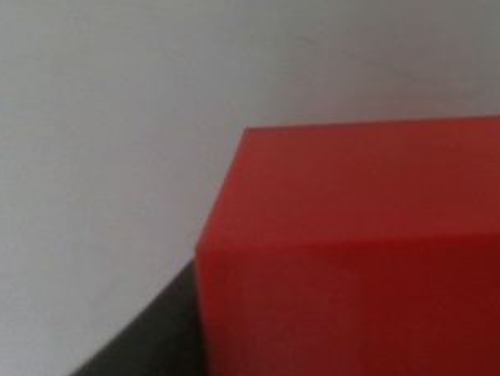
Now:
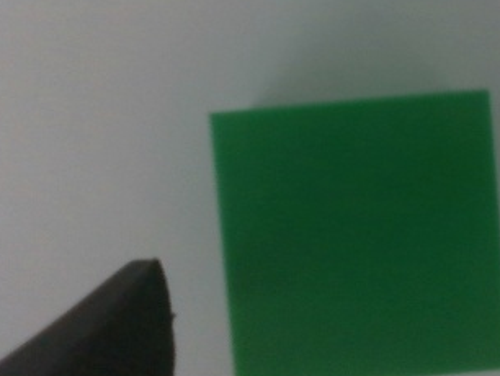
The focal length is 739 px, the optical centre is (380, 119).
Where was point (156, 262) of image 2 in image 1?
on the gripper
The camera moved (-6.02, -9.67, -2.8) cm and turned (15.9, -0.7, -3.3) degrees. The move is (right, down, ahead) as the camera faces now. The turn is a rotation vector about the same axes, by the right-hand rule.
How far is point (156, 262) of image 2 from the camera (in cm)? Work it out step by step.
Match in image 1: it moves with the camera, so can't triangulate
Estimated depth ≈ 11.6 cm
